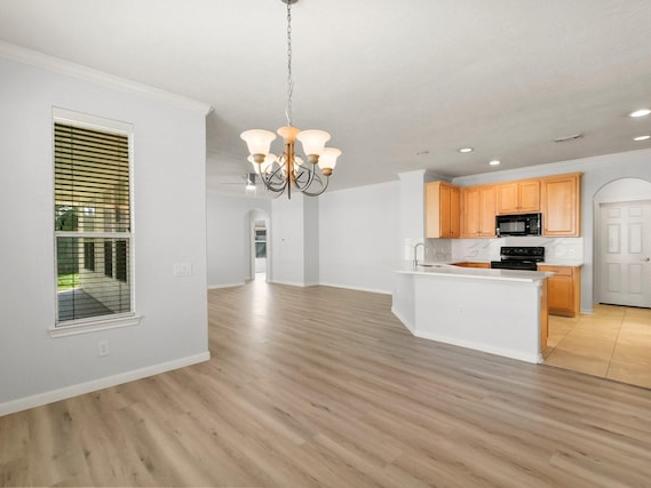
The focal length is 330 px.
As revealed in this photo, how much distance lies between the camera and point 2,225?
2.46m

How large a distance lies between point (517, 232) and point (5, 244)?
6540 mm

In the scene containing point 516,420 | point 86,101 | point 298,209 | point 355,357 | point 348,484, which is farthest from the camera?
point 298,209

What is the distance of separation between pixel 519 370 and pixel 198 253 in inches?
133

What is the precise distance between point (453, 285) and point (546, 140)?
2406mm

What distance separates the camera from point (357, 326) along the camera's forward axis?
15.8 feet

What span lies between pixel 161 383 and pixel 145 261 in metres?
1.10

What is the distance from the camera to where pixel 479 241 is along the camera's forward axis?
6.42 m

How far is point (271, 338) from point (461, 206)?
14.7ft

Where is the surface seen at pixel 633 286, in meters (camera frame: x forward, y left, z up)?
(5.90, -5.76, -0.79)

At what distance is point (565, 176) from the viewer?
523cm

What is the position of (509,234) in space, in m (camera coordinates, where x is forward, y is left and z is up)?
(5.73, -3.30, 0.17)

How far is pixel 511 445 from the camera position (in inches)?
77.8

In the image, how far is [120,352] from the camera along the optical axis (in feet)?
9.70

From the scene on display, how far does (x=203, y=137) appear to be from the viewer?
134 inches

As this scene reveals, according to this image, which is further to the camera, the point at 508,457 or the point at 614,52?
the point at 614,52

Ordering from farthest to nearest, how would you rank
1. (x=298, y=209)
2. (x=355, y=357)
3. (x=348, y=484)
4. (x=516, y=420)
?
(x=298, y=209) > (x=355, y=357) > (x=516, y=420) > (x=348, y=484)

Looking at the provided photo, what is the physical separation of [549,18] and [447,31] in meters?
0.61

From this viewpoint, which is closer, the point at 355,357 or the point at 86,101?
the point at 86,101

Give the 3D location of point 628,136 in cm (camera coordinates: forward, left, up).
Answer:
(412, -396, 140)

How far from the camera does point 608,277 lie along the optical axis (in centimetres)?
619

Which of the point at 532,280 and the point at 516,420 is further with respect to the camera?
the point at 532,280

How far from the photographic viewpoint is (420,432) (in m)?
2.13
